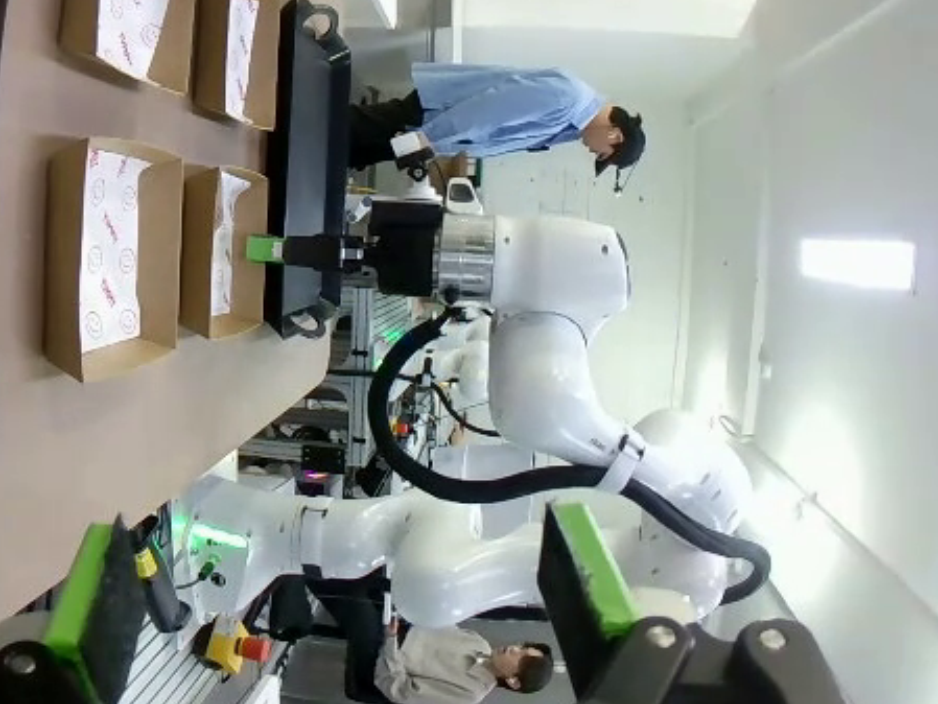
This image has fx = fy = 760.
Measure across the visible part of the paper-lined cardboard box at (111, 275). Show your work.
Physical size ~ 15.9 cm
Endpoints: (108, 378), (117, 140)
Apparent size = sqrt((117 - 108)**2 + (378 - 140)**2) = 238 px
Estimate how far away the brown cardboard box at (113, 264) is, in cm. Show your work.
Physical size ~ 15.8 cm
Endpoints: (110, 377), (117, 141)
Apparent size = sqrt((117 - 110)**2 + (377 - 141)**2) = 236 px
Depth = focal length * physical size / apparent size = 760 * 15.8 / 236 = 50.9 cm
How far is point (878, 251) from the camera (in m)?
2.669
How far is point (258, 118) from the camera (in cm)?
75.1
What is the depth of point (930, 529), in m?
2.038
